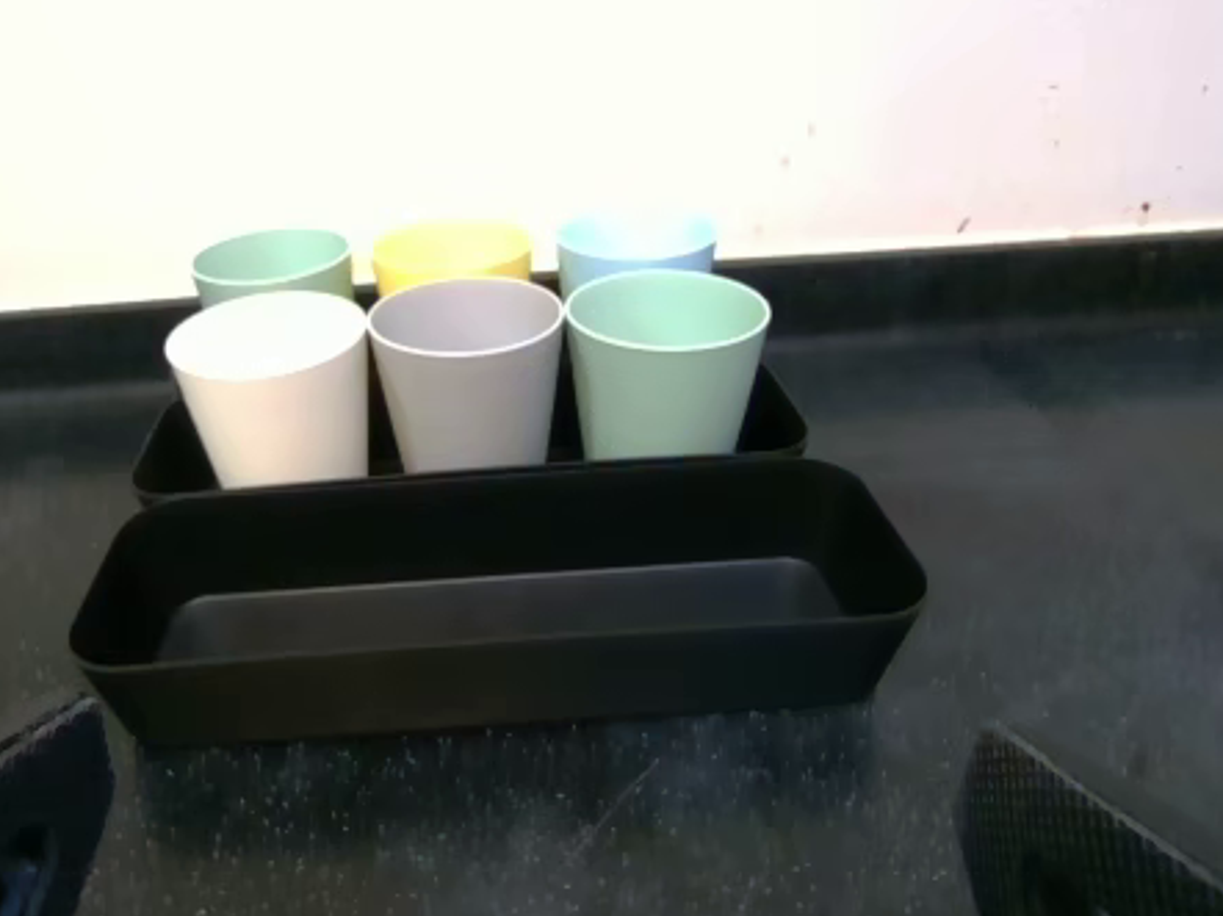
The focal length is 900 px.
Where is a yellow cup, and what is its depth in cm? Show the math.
Position in the image: (446, 247)
Edge pixels: (372, 263), (528, 244)
Span in the image = sqrt((528 - 372)^2 + (263 - 244)^2) = 157 px
Physical span: about 7.4 cm
Distance = focal length * physical span / span in the image = 900 * 7.4 / 157 = 42.4 cm
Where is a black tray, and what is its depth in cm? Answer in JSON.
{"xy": [612, 590], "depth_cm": 33.1}
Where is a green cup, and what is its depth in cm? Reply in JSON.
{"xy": [662, 322], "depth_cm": 35.6}
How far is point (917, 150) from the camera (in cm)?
45.5
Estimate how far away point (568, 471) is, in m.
0.316
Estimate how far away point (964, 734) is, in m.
0.271
